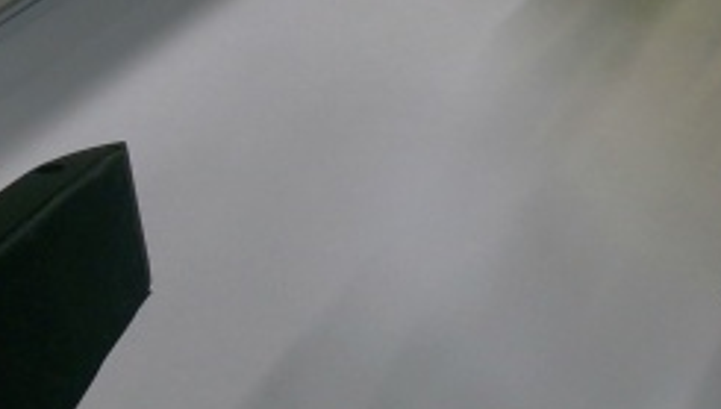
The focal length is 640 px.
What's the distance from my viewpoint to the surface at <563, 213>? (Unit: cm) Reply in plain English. Approximately 15.3 centimetres.
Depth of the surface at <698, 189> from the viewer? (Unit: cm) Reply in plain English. 15.4 centimetres.
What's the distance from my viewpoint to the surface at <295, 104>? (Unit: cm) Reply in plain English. About 17.5 centimetres from the camera.
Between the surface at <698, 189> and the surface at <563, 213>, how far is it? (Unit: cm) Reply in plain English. Just about 3.5 centimetres.
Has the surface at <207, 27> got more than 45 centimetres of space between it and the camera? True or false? False
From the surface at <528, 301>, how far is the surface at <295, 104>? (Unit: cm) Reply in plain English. ~8.1 centimetres
